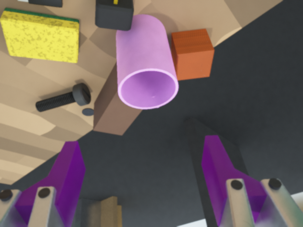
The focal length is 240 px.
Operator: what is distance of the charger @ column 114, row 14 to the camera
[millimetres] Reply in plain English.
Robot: The depth is 274 millimeters.
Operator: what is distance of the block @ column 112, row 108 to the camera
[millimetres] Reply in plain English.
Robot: The depth is 378 millimeters.
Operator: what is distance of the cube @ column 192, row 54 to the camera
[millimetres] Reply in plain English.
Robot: The depth is 319 millimeters.
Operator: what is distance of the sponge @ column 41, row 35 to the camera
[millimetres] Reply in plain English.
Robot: The depth is 301 millimeters.
